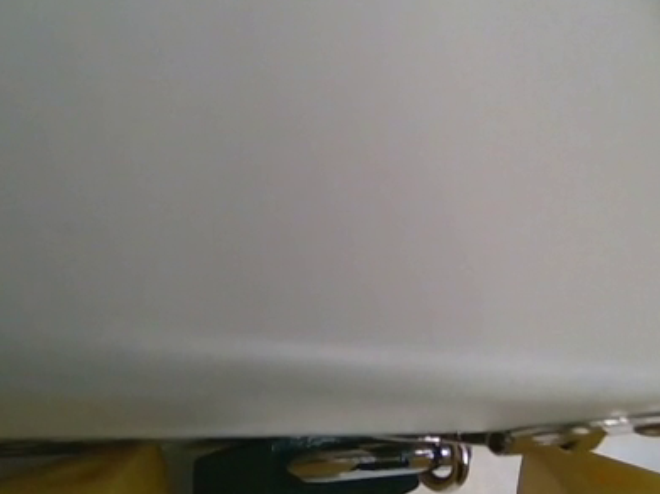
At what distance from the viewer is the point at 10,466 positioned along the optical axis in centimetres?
9.4

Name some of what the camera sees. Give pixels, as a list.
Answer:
- padlock [250,474]

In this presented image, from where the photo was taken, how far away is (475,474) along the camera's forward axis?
147mm

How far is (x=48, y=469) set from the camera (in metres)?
0.08

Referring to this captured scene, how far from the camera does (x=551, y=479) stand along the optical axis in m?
0.08
